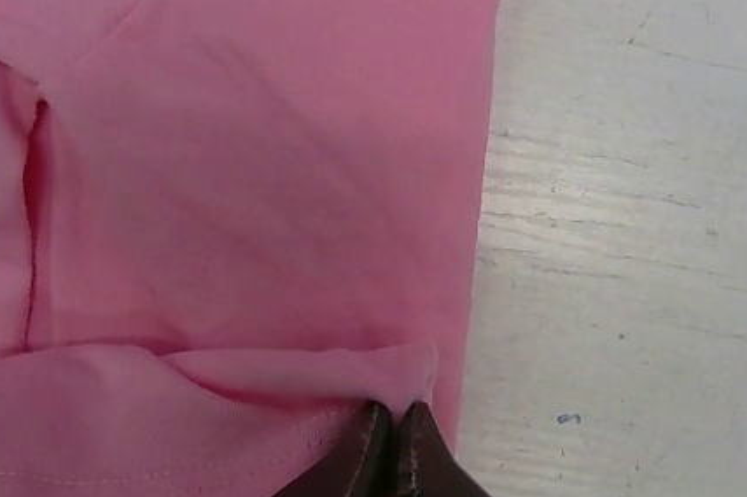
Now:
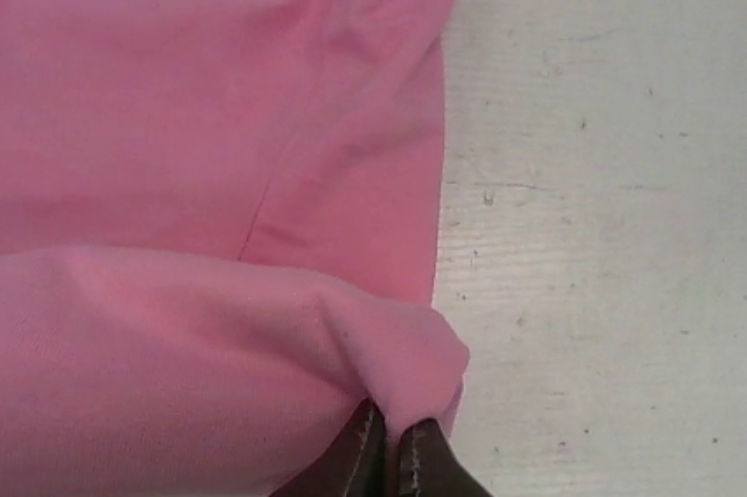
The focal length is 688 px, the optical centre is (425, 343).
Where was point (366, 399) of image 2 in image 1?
moved
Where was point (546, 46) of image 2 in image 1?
out of view
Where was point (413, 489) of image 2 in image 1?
on the gripper
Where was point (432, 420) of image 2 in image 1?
on the gripper
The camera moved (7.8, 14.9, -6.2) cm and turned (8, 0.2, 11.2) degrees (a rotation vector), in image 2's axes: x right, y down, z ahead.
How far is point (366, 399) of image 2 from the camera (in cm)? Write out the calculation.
Same point in image 1: it moved, so can't triangulate
Depth by eye ~ 14.7 cm
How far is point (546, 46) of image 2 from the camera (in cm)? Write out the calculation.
Same point in image 1: out of view, so can't triangulate
Depth by eye ~ 26.1 cm
